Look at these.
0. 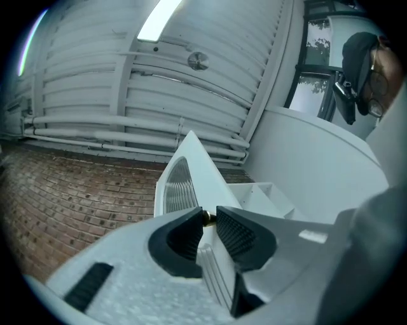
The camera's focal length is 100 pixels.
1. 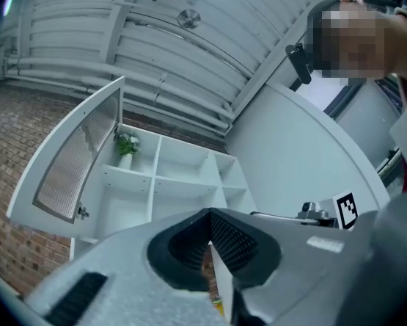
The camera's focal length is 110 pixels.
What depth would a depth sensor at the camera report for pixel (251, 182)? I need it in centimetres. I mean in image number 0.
about 132.9 cm

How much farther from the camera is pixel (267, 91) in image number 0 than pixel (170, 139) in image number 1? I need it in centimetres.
32.7 cm

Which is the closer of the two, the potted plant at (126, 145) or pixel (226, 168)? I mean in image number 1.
the potted plant at (126, 145)

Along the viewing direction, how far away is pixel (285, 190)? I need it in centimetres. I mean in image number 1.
about 83.2 cm

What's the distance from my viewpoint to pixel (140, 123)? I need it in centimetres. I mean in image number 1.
about 106.5 cm

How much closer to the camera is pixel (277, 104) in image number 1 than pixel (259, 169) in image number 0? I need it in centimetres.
30.0 cm

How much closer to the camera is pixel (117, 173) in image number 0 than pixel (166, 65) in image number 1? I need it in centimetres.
31.0 cm

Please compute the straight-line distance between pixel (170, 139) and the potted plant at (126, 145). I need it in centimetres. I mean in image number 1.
about 29.1 cm

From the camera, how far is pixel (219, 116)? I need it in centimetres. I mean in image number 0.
about 132.5 cm

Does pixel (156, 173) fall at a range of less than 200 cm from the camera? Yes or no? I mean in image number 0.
yes

